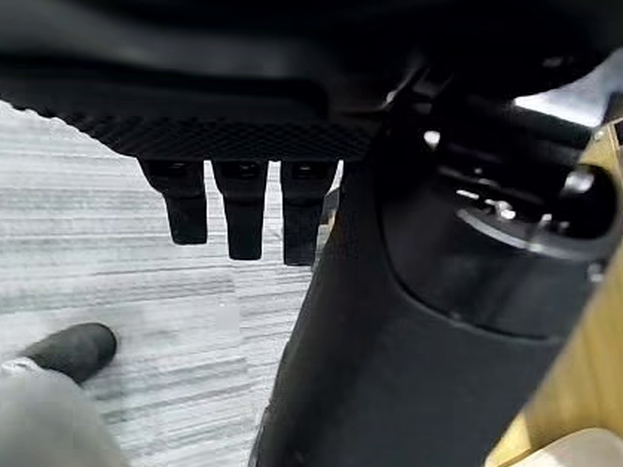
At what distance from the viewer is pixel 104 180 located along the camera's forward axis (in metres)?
0.570

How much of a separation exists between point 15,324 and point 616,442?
27.26 inches

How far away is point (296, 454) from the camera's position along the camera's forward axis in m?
0.080

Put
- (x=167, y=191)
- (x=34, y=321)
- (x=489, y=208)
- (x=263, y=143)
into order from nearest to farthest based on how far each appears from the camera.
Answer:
(x=489, y=208) < (x=263, y=143) < (x=167, y=191) < (x=34, y=321)

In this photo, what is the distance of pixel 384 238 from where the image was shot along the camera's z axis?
0.060 metres

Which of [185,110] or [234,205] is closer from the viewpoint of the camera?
[185,110]

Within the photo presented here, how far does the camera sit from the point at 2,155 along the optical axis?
0.519 metres

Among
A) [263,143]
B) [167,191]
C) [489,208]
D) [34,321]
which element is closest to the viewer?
[489,208]

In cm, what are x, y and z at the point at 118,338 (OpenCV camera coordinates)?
(-24.4, 13.3, 55.1)

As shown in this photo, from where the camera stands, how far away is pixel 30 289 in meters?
0.513

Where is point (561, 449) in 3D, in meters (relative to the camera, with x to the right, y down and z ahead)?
(0.255, 0.222, 0.470)

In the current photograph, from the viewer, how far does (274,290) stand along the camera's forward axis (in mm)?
669

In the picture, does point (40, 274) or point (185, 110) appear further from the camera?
point (40, 274)

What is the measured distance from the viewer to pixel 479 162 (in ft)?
0.185

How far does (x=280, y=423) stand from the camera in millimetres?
82

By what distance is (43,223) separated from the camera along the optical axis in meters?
0.529

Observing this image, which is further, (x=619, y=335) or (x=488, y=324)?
(x=619, y=335)

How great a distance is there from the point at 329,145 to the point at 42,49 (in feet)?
0.138

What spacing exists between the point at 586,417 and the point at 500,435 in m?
0.567

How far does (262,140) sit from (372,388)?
43 millimetres

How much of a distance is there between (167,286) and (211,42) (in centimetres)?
57.5

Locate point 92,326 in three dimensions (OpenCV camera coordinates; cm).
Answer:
(-26.6, 11.3, 53.0)

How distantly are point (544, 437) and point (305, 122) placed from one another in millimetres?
546
